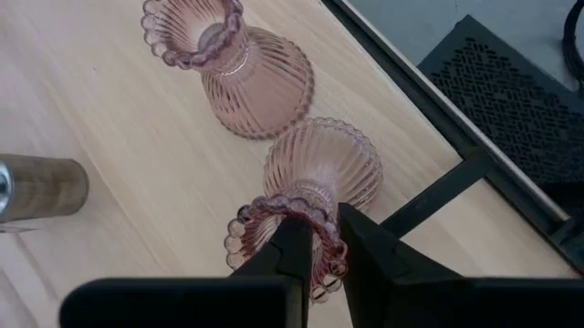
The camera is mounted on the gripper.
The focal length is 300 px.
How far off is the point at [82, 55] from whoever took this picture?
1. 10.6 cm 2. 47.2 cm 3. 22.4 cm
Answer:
3.
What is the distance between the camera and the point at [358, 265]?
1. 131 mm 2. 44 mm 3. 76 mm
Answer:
3.
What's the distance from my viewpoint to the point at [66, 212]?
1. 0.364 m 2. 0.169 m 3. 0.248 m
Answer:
1.
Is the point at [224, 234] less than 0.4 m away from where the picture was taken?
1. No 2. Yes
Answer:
2.
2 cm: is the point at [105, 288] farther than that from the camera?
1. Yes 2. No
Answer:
1.
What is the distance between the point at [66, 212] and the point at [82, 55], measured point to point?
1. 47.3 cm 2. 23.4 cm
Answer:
2.
